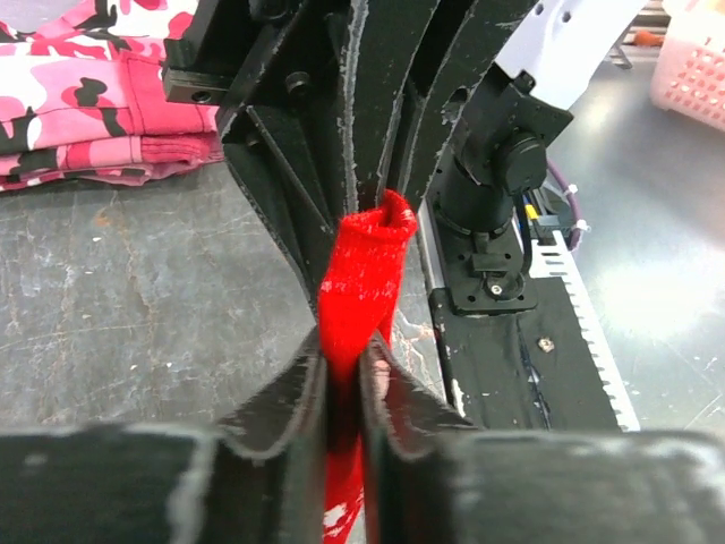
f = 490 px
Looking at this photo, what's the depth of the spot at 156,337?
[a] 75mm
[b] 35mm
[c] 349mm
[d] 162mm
[c]
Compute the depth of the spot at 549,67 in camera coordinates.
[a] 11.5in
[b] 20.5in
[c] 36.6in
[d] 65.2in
[a]
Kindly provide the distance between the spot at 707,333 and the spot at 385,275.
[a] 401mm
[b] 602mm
[a]
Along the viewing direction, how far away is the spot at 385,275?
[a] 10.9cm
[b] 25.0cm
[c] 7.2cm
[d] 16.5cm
[a]
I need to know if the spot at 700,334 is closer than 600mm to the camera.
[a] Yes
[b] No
[a]
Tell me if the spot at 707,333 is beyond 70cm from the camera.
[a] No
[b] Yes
[a]
